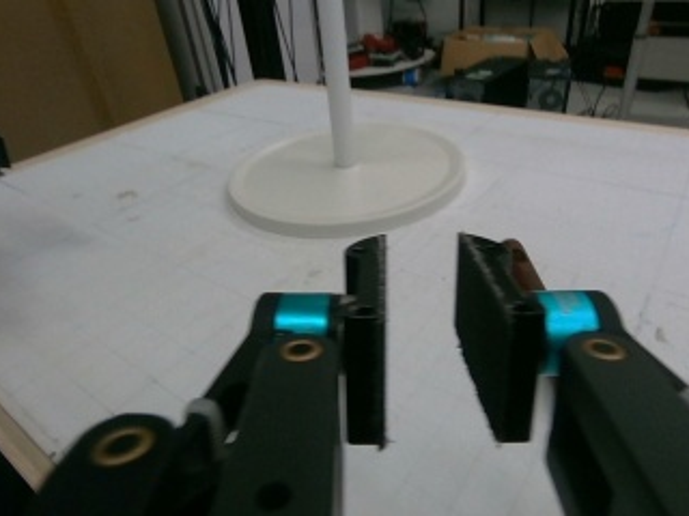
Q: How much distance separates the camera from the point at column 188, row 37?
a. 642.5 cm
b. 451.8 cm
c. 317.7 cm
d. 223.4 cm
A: d. 223.4 cm
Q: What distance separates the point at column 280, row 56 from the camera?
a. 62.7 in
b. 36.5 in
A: a. 62.7 in
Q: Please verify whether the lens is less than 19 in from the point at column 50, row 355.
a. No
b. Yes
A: b. Yes
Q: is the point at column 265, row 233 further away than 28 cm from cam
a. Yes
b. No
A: a. Yes
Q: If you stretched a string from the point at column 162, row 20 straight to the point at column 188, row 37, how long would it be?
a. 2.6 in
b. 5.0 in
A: b. 5.0 in
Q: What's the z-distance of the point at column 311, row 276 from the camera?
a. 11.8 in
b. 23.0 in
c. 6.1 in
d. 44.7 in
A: a. 11.8 in
